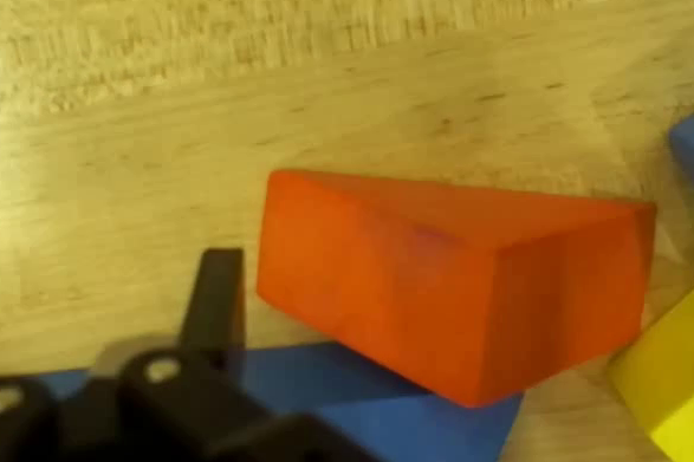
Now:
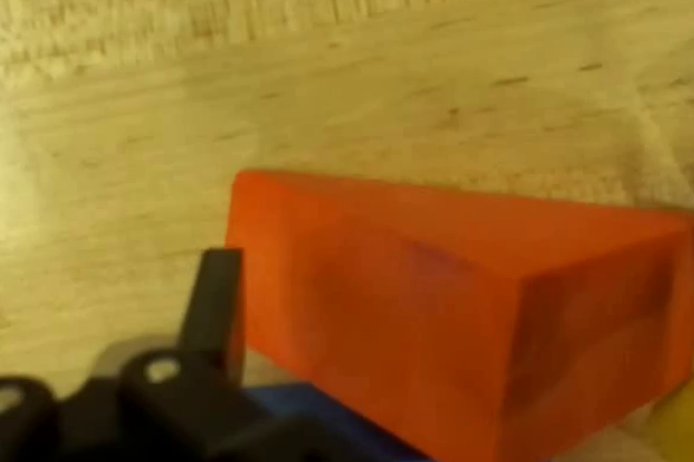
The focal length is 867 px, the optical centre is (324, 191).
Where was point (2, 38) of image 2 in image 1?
[83, 65]
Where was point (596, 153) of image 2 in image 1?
[560, 154]
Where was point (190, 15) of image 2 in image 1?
[234, 46]
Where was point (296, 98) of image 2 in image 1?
[318, 112]
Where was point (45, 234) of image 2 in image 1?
[114, 223]
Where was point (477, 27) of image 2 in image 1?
[463, 54]
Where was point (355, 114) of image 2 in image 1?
[366, 124]
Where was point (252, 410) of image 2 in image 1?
on the gripper
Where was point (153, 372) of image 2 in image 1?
on the gripper
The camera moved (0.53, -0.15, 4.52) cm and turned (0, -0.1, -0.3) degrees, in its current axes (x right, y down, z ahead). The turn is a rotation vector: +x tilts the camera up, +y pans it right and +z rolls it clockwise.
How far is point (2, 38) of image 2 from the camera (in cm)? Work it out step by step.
Match in image 1: (83, 65)
Lens distortion: small
Corrected for the turn = (83, 65) rotated by (0, 0.1, 0.3) degrees = (85, 64)
Disparity in x = 85 − 2 = 83 px
Pixels from centre = 85 − 324 = -239 px
Depth = (focal length × move right − pixels from centre × move ahead) ÷ disparity = (867 × 0.53 − (-239) × 4.52) ÷ 83 = (459.51 − (-1080.28)) ÷ 83 = 1539.79 ÷ 83 = 18.6 cm
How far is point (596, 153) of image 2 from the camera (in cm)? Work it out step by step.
Match in image 1: (560, 154)
Lens distortion: small
Corrected for the turn = (560, 154) rotated by (0, 0.1, 0.3) degrees = (562, 155)
Disparity in x = 562 − 596 = -34 px
Pixels from centre = 562 − 324 = 238 px
Depth = (focal length × move right − pixels from centre × move ahead) ÷ disparity = (867 × 0.53 − 238 × 4.52) ÷ (-34) = (459.51 − 1075.76) ÷ (-34) = -616.25 ÷ (-34) = 18.1 cm
